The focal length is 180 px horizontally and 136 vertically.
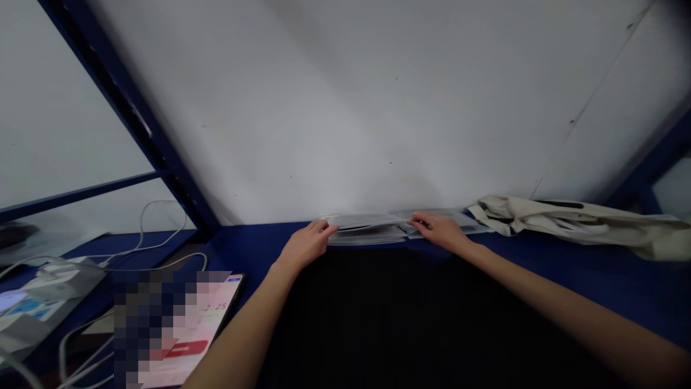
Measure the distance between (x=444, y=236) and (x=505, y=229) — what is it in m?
0.191

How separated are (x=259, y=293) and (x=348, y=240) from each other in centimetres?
21.7

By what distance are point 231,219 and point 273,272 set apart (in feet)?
1.060

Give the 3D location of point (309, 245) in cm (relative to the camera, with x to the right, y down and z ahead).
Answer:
(-6.1, 11.1, 29.1)

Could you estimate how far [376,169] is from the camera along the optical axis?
44.6 centimetres

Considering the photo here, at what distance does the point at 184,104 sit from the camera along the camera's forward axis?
32.5cm

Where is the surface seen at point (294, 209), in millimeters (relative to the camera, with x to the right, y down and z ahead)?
(-146, 56, 495)

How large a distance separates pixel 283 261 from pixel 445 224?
0.293 m

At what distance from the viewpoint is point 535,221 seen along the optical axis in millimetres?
406

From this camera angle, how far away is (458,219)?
47.1cm

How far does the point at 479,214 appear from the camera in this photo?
1.631 feet

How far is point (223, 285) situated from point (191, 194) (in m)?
0.307

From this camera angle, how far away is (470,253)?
0.308 meters

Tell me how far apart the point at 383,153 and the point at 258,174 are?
0.314 meters

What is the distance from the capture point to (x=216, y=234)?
47.9 centimetres

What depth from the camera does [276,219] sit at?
51.2 centimetres

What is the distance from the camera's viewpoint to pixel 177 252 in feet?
1.347

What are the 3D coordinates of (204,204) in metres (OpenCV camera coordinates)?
(-0.381, 0.036, 0.449)
